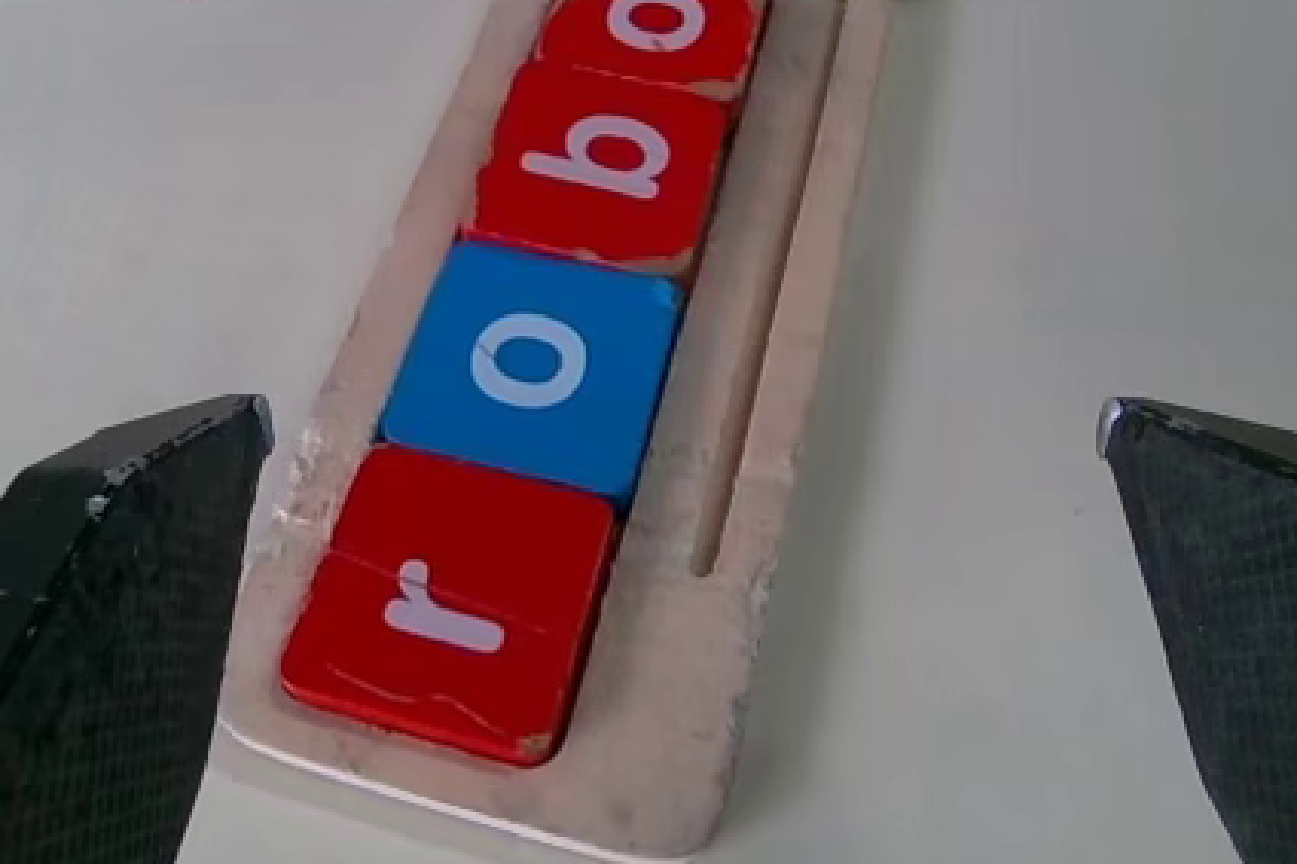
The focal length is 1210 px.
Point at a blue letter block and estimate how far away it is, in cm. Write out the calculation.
Position in the image: (535, 361)
Endpoints: (415, 331), (657, 395)
Span in pixels = sqrt((657 - 415)^2 + (395 - 331)^2) = 250 px
Physical span ≈ 3.1 cm
Depth = focal length * physical span / span in pixels = 1210 * 3.1 / 250 = 15.0 cm
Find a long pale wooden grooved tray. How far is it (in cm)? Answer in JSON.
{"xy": [639, 780], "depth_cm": 13.0}
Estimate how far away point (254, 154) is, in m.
0.171
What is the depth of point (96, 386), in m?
0.155
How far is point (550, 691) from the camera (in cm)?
13.0
